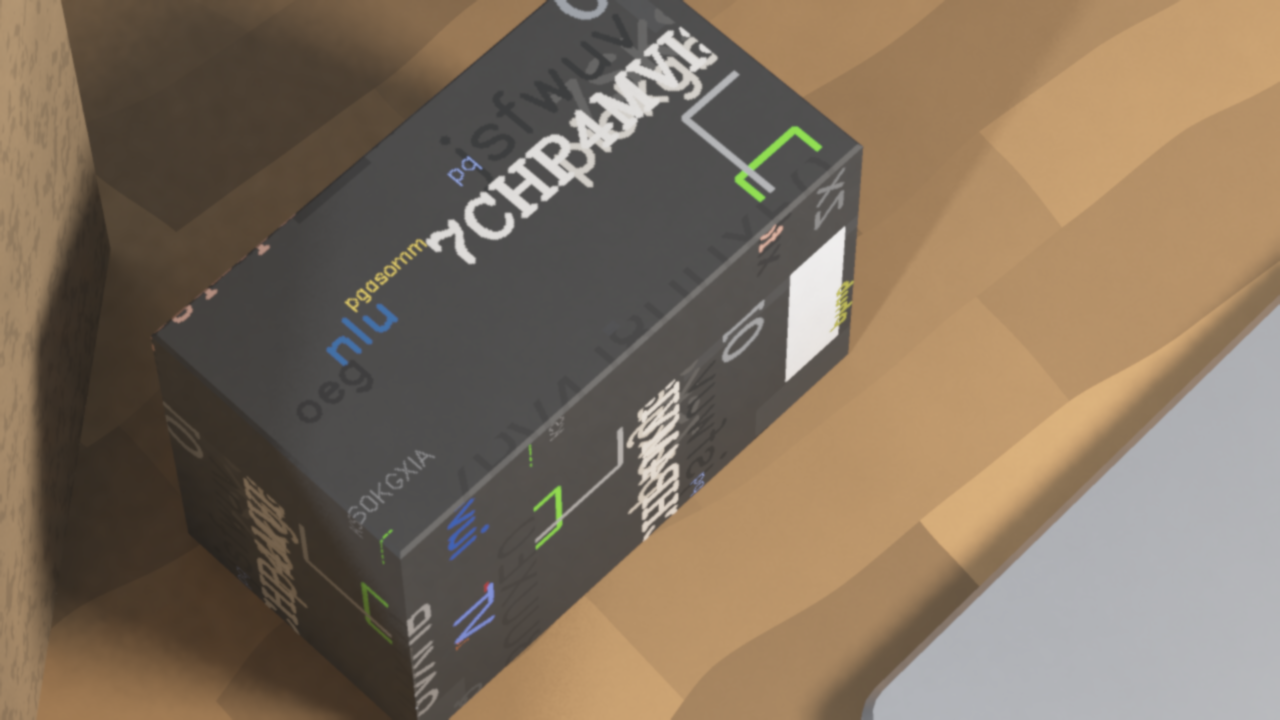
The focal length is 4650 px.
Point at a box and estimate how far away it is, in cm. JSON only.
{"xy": [512, 342], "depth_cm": 84.2}
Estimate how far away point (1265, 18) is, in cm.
97.2
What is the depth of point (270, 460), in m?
0.84
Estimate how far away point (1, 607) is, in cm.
84.7
